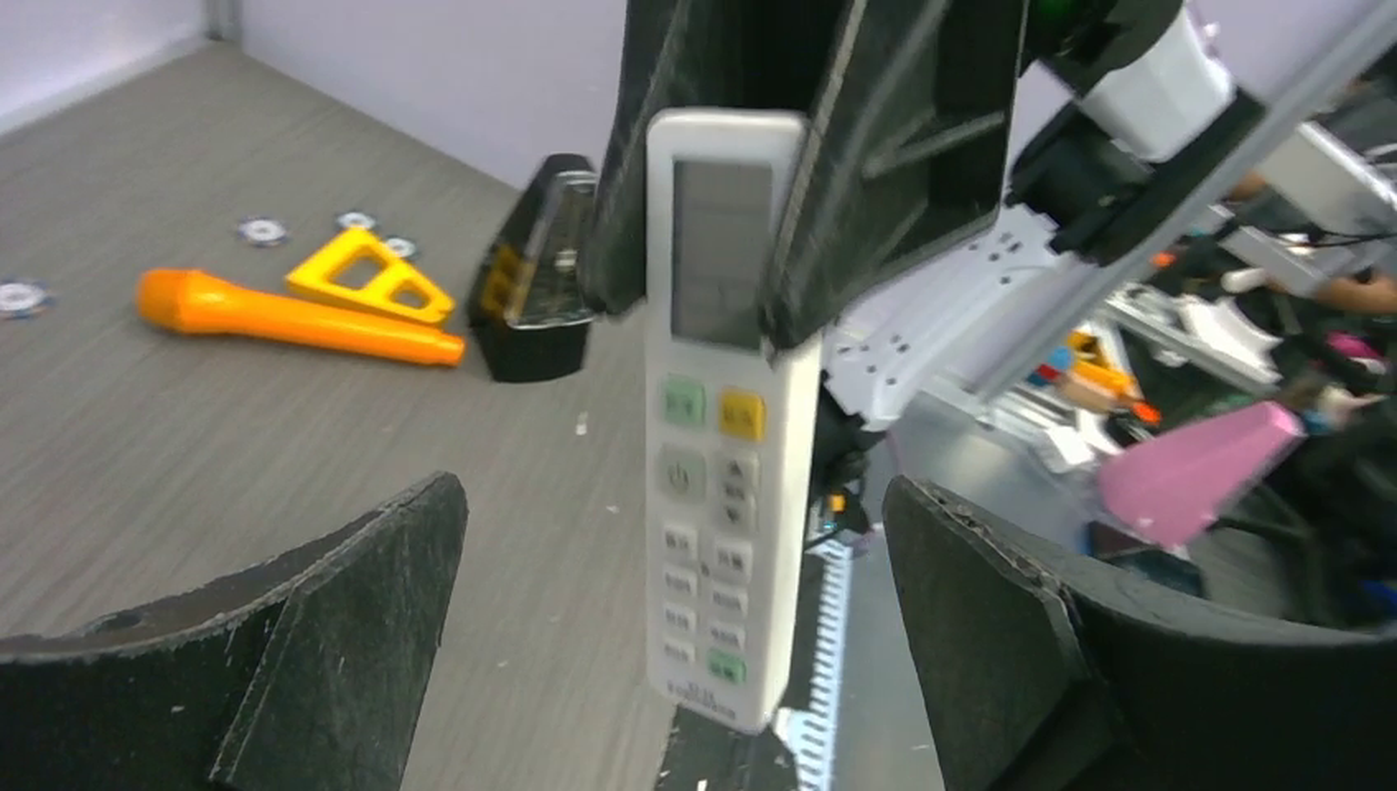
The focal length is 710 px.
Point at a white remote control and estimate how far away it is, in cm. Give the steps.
Position in the image: (730, 402)
Edge pixels: (646, 421), (814, 421)
Apparent size = 814 - 646 = 168 px
Physical size ≈ 3.7 cm
Depth = focal length × physical size / apparent size = 710 × 3.7 / 168 = 15.6 cm
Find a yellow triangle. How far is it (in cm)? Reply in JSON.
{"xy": [312, 280], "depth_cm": 61.3}
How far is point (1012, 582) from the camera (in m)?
0.09
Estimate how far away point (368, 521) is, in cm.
11.3
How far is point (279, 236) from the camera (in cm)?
64.9
